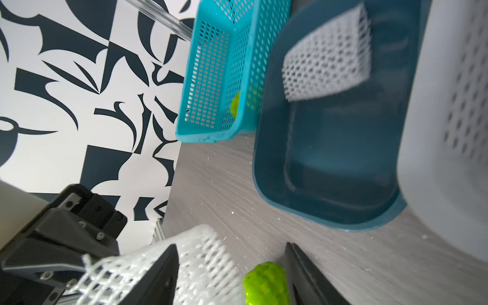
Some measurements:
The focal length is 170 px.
Along the line the hand is pointing, how far ahead of the fingertips does the bare custard apple located at x=265, y=284 lie?
(a) 3.3 cm
(b) 6.0 cm
(c) 1.0 cm
(d) 1.8 cm
b

Before approaching the bare custard apple located at x=265, y=284, how far must I move horizontally and vertically to be lined up?
(a) left: 3.7 cm, up: 14.1 cm
(b) right: 3.7 cm, down: 14.1 cm
(c) right: 3.7 cm, up: 14.1 cm
(d) left: 3.7 cm, down: 14.1 cm
b

